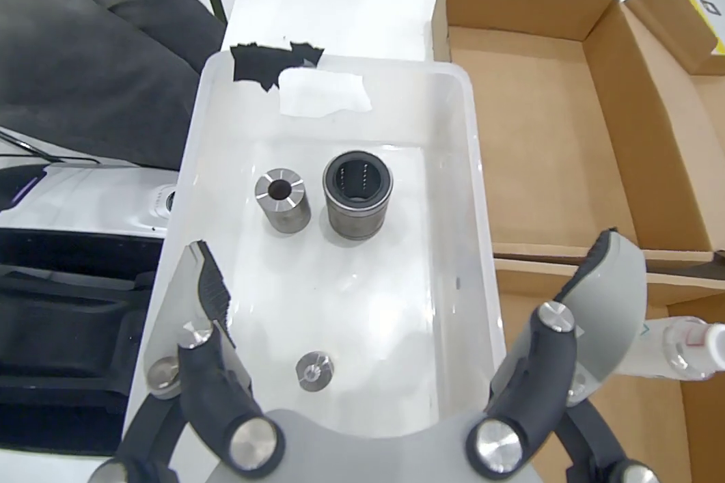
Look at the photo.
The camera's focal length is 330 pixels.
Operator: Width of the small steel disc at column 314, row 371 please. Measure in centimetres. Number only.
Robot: 2.3
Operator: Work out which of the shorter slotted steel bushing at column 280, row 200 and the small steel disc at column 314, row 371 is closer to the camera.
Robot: small steel disc
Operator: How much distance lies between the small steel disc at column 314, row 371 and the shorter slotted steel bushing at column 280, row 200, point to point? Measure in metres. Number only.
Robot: 0.126
